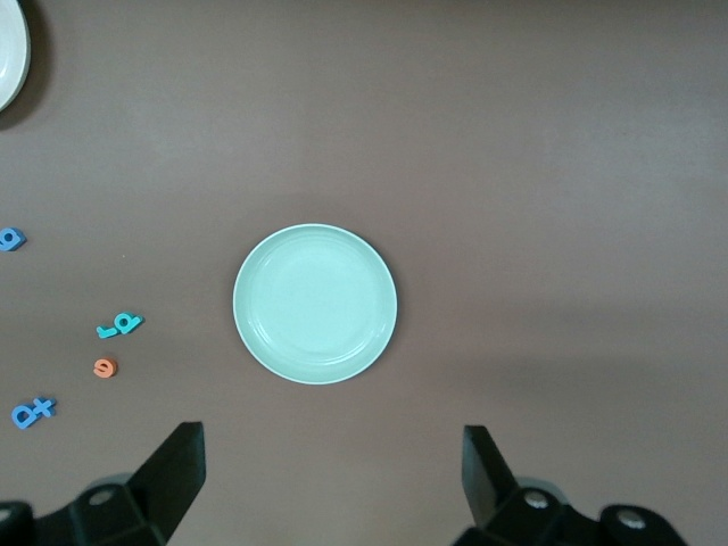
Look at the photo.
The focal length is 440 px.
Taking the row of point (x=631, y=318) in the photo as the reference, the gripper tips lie below it.
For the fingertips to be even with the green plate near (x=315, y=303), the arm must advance 38.6 centimetres.
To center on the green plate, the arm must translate left.
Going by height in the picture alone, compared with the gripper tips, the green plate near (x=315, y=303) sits higher.
